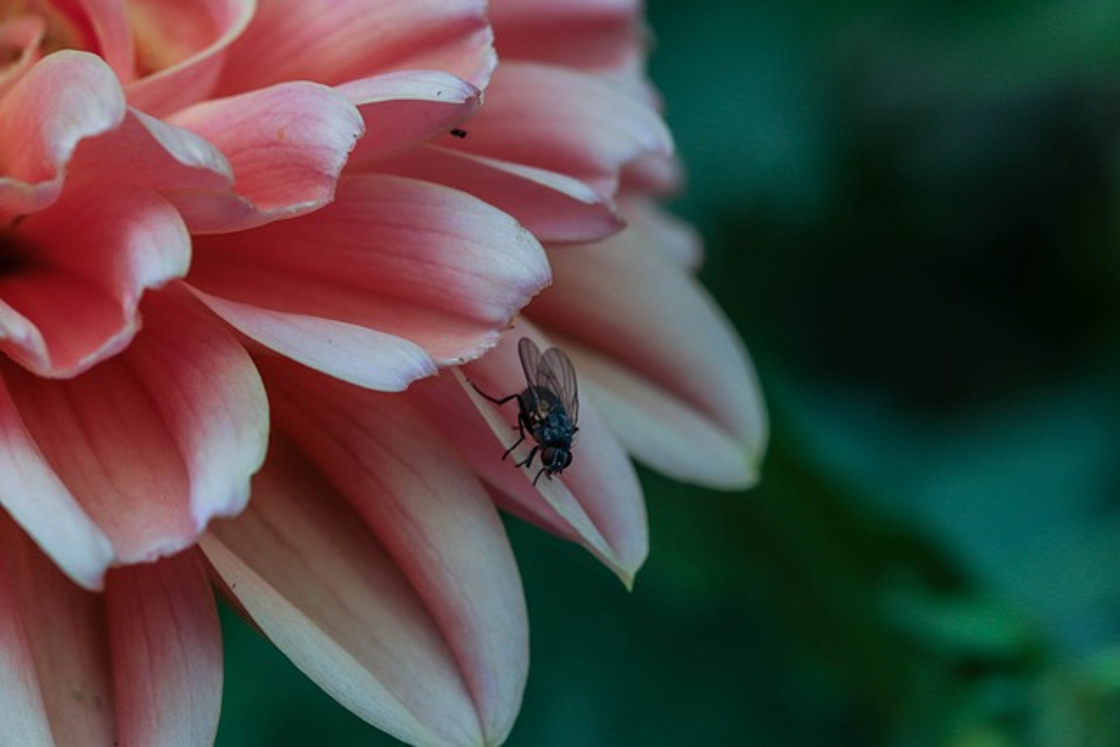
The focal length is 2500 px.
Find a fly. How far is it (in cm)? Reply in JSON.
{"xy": [545, 408], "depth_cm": 12.3}
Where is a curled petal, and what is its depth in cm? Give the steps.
Position in the image: (378, 273)
Opposite edges: (193, 284), (546, 266)
Size in pixels = sqrt((546 - 193)^2 + (284 - 266)^2) = 353 px
True size ≈ 1.7 cm
Distance = focal length * true size / size in pixels = 2500 * 1.7 / 353 = 12.0 cm
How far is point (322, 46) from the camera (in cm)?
12.5
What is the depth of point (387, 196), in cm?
12.2
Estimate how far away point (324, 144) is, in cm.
11.4
